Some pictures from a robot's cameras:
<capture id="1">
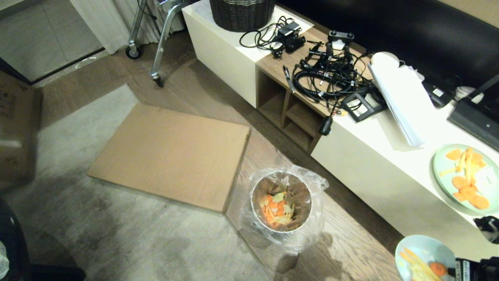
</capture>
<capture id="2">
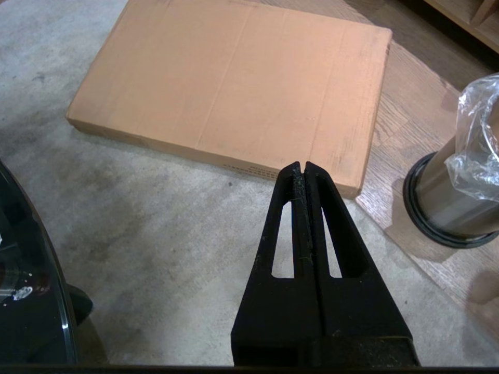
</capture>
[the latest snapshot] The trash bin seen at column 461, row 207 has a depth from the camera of 0.602 m.
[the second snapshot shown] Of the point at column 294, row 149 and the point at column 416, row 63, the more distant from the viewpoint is the point at column 416, row 63.
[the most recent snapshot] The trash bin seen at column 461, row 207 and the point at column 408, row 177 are 0.183 m apart.
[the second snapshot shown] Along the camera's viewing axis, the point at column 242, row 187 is 0.815 m out.
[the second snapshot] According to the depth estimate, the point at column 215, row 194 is 0.815 m from the camera.
